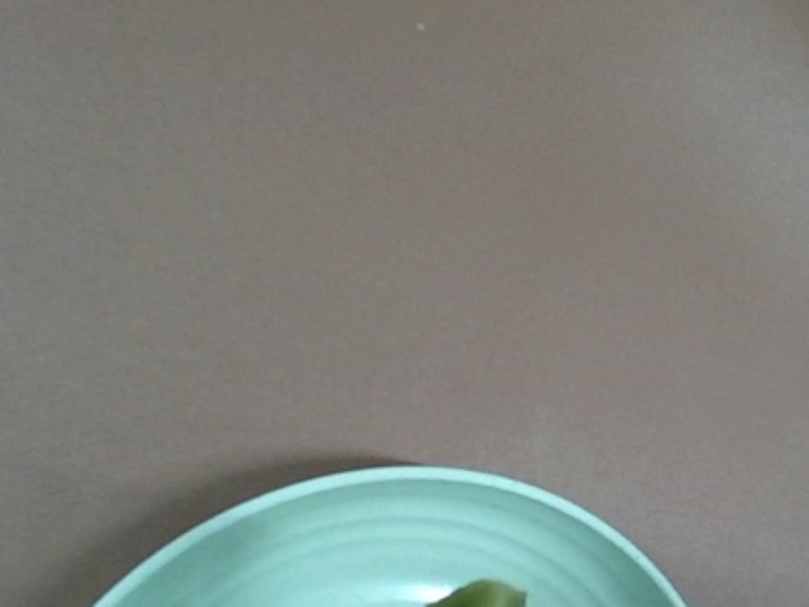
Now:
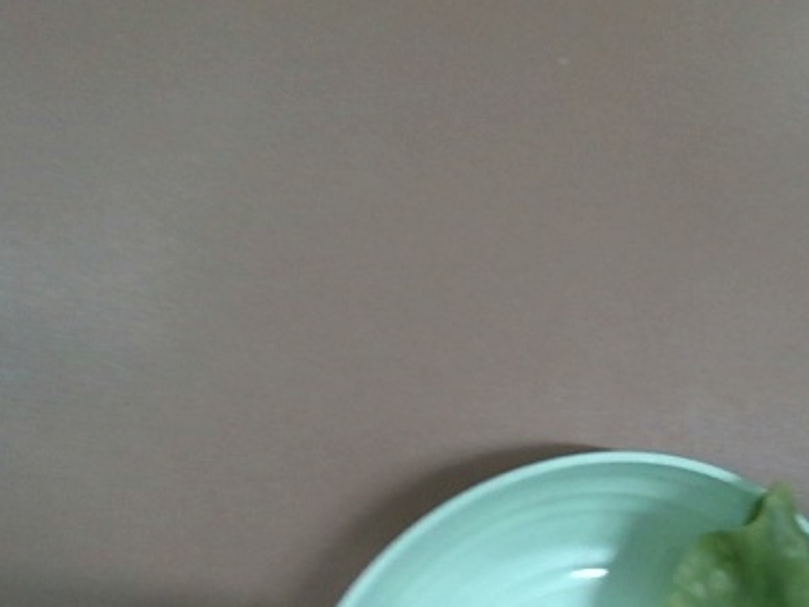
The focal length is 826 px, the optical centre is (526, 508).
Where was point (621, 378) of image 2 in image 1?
[460, 390]
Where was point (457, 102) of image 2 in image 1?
[292, 47]
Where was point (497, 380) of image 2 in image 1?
[314, 376]
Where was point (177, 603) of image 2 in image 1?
out of view
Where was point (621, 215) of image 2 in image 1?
[474, 207]
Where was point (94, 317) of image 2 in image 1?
out of view
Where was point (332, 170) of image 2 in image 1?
[126, 97]
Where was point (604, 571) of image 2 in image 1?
out of view
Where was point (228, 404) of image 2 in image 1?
out of view
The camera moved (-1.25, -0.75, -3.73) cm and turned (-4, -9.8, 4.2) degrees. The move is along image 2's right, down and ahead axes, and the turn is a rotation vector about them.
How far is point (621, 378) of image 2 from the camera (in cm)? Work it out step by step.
In image 1: (460, 390)
Lens distortion: small
With the camera's turn undone = (460, 390) rotated by (4, 9.8, -4.2) degrees = (591, 330)
Disparity in y = 330 - 378 = -48 px
Pixels from centre = 330 - 508 = -178 px
Depth = (focal length × move down - pixels from centre × move ahead) / disparity = (826 × (-0.75) - (-178) × (-3.73)) / (-48) = (-619.5 - 663.94) / (-48) = -1283.44 / (-48) = 26.7 cm
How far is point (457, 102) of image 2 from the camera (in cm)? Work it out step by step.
In image 1: (292, 47)
Lens distortion: small
With the camera's turn undone = (292, 47) rotated by (4, 9.8, -4.2) degrees = (398, 1)
Disparity in y = 1 - 102 = -101 px
Pixels from centre = 1 - 508 = -507 px
Depth = (focal length × move down - pixels from centre × move ahead) / disparity = (826 × (-0.75) - (-507) × (-3.73)) / (-101) = (-619.5 - 1891.11) / (-101) = -2510.61 / (-101) = 24.9 cm
